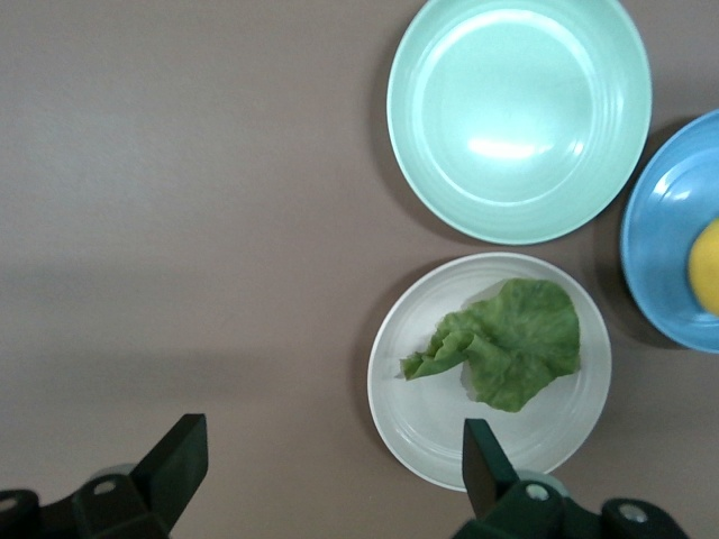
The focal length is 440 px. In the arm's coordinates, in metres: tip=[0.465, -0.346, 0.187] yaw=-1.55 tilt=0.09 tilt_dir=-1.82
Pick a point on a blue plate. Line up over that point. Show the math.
Blue plate: pixel (672, 204)
Going straight down, the gripper lands at: (330, 325)
Offset right in the image: about 0.284 m
Offset up in the image: about 0.092 m
Image right, in the arm's axes = (cos(yaw), sin(yaw)) = (cos(-1.55), sin(-1.55)) = (0.021, -1.000)
Image up, in the arm's axes = (-sin(yaw), cos(yaw)) = (1.000, 0.021)
Move = offset right * image right + offset up * image up = 0.284 * (0.021, -1.000) + 0.092 * (1.000, 0.021) = (0.098, -0.282) m
Target = tip + move = (0.465, -0.346) + (0.098, -0.282) = (0.563, -0.628) m
Length of the move = sqrt(0.098^2 + (-0.282)^2) = 0.299 m
Lined up to begin with (within 0.02 m)? 0.299 >= 0.02, so no
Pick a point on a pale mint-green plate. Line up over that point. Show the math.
Pale mint-green plate: pixel (520, 98)
Going straight down, the gripper lands at: (330, 325)
Offset right in the image: about 0.151 m
Offset up in the image: about 0.176 m
Image right, in the arm's axes = (cos(yaw), sin(yaw)) = (cos(-1.55), sin(-1.55)) = (0.021, -1.000)
Image up, in the arm's axes = (-sin(yaw), cos(yaw)) = (1.000, 0.021)
Move = offset right * image right + offset up * image up = 0.151 * (0.021, -1.000) + 0.176 * (1.000, 0.021) = (0.179, -0.147) m
Target = tip + move = (0.465, -0.346) + (0.179, -0.147) = (0.644, -0.493) m
Length of the move = sqrt(0.179^2 + (-0.147)^2) = 0.232 m
Lined up to begin with (within 0.02 m)? 0.232 >= 0.02, so no
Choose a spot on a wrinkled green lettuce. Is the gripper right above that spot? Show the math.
Wrinkled green lettuce: pixel (515, 337)
Going straight down, the gripper lands at: (330, 325)
Offset right in the image: about 0.147 m
Offset up in the image: about -0.011 m
Image right, in the arm's axes = (cos(yaw), sin(yaw)) = (cos(-1.55), sin(-1.55)) = (0.021, -1.000)
Image up, in the arm's axes = (-sin(yaw), cos(yaw)) = (1.000, 0.021)
Move = offset right * image right + offset up * image up = 0.147 * (0.021, -1.000) + (-0.011) * (1.000, 0.021) = (-0.008, -0.147) m
Target = tip + move = (0.465, -0.346) + (-0.008, -0.147) = (0.457, -0.493) m
Length of the move = sqrt((-0.008)^2 + (-0.147)^2) = 0.147 m
Lined up (within 0.02 m)? 0.147 >= 0.02, so no
